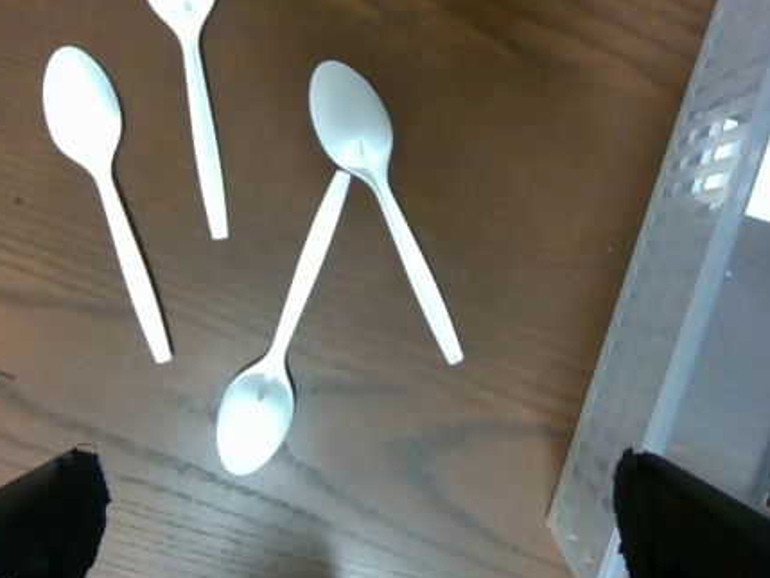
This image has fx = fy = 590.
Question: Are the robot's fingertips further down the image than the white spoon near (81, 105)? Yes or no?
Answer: Yes.

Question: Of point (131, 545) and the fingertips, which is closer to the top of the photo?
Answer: The fingertips.

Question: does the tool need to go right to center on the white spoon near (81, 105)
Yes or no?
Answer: No.

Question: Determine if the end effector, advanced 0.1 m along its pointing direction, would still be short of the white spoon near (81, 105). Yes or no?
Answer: Yes.

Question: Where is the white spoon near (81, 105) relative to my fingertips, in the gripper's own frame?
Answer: Left by 0.137 m, up by 0.021 m, forward by 0.230 m.

